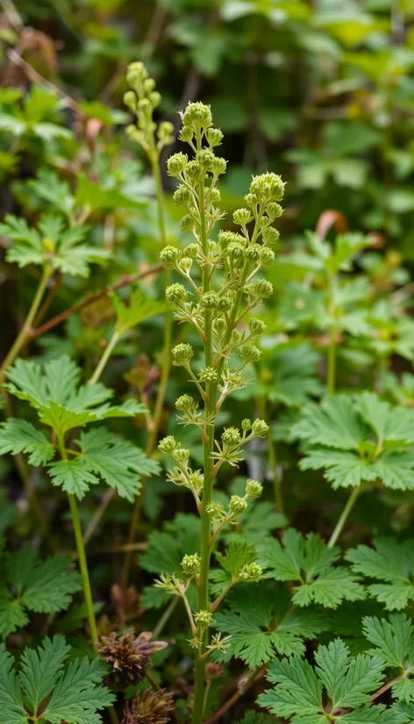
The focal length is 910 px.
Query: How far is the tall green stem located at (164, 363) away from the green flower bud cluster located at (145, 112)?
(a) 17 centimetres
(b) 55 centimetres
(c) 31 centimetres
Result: (a)
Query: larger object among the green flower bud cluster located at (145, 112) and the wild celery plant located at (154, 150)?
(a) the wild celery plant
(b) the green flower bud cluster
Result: (a)
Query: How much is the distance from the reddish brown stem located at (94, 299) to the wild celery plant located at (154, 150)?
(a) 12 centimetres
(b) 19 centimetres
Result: (a)
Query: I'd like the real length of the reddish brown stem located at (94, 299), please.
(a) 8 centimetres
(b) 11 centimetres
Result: (b)
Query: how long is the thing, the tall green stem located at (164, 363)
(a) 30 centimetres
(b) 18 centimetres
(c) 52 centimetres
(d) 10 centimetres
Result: (a)
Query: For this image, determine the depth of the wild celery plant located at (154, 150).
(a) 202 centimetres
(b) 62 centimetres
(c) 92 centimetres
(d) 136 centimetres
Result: (b)
